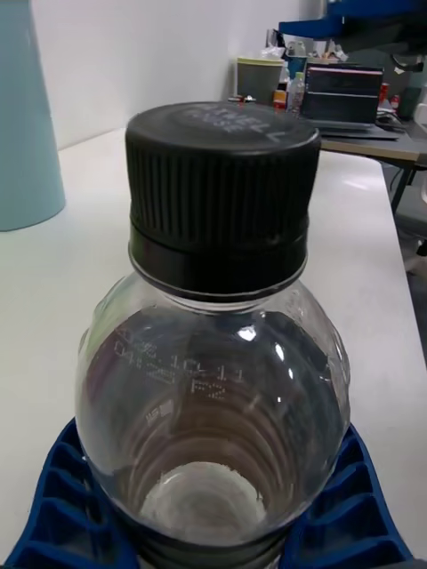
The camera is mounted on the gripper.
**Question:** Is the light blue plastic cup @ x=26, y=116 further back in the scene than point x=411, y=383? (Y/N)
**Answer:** Y

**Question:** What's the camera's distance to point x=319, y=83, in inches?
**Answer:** 58.1 in

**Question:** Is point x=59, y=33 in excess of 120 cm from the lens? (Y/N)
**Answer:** N

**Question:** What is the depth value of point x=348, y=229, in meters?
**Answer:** 0.459 m

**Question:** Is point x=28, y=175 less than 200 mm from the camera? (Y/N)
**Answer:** N

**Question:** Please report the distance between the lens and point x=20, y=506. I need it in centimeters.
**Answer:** 17.4 cm

